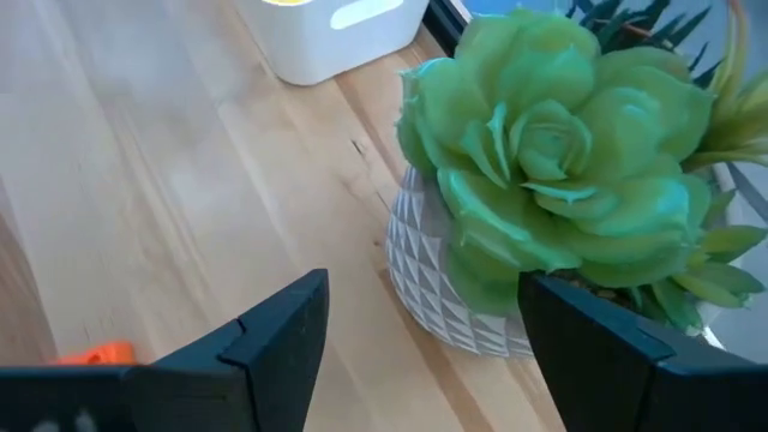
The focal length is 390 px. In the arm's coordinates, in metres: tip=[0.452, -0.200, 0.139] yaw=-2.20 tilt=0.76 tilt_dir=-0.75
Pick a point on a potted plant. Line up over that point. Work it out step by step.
Potted plant: pixel (567, 131)
Spot straight below the gripper: (382, 336)
Gap right in the image ≈ 0.040 m
Gap up in the image ≈ 0.042 m
Image right, in the arm's axes = (cos(yaw), sin(yaw)) = (cos(-2.20), sin(-2.20)) = (-0.589, -0.808)
Image up, in the arm's axes = (-sin(yaw), cos(yaw)) = (0.808, -0.589)
Move = gap right × image right + gap up × image up = 0.040 × (-0.589, -0.808) + 0.042 × (0.808, -0.589) = (0.010, -0.057) m
Target = tip + move = (0.452, -0.200) + (0.010, -0.057) = (0.462, -0.257) m
Distance to move = √(0.010² + (-0.057)²) = 0.058 m
Lined up to begin with (within 0.02 m)? 0.058 ≥ 0.02, so no
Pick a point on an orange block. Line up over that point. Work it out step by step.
Orange block: pixel (113, 353)
Spot straight below the gripper: (382, 336)
Gap right in the image ≈ -0.143 m
Gap up in the image ≈ -0.014 m
Image right, in the arm's axes = (cos(yaw), sin(yaw)) = (cos(-2.20), sin(-2.20)) = (-0.589, -0.808)
Image up, in the arm's axes = (-sin(yaw), cos(yaw)) = (0.808, -0.589)
Move = gap right × image right + gap up × image up = -0.143 × (-0.589, -0.808) + (-0.014) × (0.808, -0.589) = (0.073, 0.124) m
Target = tip + move = (0.452, -0.200) + (0.073, 0.124) = (0.525, -0.076) m
Distance to move = √(0.073² + 0.124²) = 0.144 m
Lined up to begin with (within 0.02 m)? 0.144 ≥ 0.02, so no
